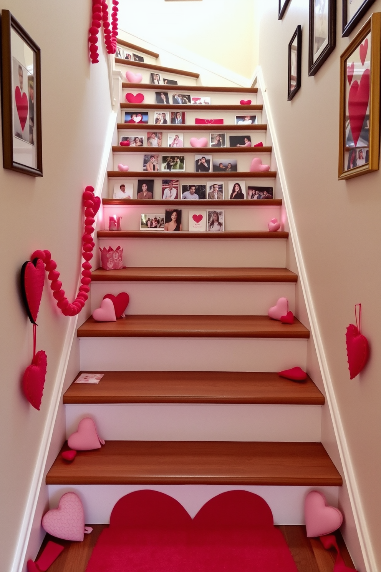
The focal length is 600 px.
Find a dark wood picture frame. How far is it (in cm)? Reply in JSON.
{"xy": [295, 64], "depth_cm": 285.8}
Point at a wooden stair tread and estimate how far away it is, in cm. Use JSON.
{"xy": [199, 464], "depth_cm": 218.7}
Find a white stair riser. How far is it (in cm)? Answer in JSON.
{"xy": [192, 498], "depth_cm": 216.6}
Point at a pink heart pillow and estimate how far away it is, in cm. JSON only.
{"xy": [320, 515], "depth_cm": 207.7}
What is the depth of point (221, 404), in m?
2.31
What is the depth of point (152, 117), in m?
3.85
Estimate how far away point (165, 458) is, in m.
2.22
